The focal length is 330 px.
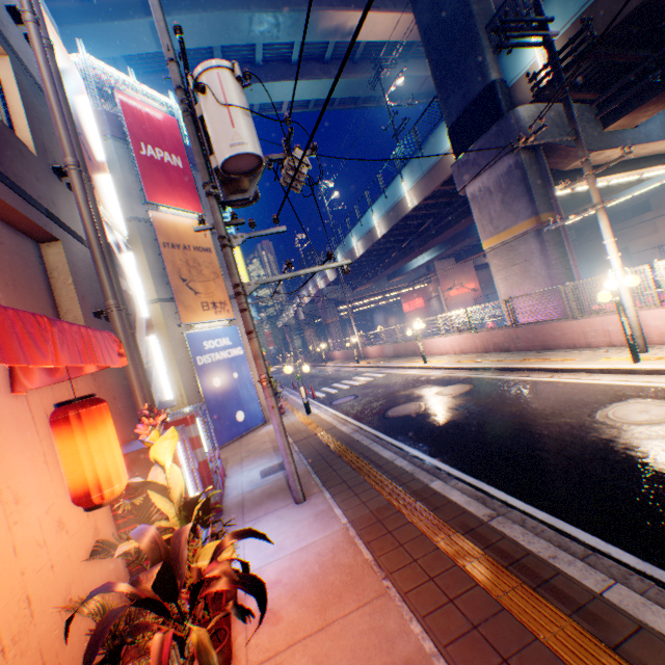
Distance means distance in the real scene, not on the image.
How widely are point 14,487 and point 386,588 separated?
3.66 meters

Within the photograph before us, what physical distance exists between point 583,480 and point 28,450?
22.0 feet

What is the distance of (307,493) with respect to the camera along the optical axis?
6492mm

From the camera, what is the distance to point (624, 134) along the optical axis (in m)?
14.2

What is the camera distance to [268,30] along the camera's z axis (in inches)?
851

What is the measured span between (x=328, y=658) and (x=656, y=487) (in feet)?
14.5

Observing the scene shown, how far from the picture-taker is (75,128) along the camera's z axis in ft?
20.6

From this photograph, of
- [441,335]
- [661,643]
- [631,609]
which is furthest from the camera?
[441,335]

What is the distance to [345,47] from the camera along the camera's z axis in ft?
87.1

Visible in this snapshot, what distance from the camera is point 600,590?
2.90 meters

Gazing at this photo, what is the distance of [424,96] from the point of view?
1414 inches

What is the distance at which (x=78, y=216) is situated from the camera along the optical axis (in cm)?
616

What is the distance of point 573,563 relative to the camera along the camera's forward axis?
324 centimetres

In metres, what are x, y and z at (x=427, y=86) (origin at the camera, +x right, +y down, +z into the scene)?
(9.05, -23.38, 31.64)

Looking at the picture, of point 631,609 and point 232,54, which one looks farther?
point 232,54

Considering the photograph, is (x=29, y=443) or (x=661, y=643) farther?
(x=29, y=443)

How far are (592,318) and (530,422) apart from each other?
574 cm

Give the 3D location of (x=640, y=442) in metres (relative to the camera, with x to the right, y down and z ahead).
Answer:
(4.90, 1.75, 5.29)

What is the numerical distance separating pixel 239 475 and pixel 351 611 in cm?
593

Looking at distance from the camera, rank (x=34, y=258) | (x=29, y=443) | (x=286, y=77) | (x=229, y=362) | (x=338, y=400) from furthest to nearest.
(x=286, y=77) → (x=338, y=400) → (x=229, y=362) → (x=34, y=258) → (x=29, y=443)

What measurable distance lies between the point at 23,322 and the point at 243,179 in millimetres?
5773

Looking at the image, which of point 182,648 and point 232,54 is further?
point 232,54

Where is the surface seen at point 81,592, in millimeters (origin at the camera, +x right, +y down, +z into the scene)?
(-2445, 2536, 3240)
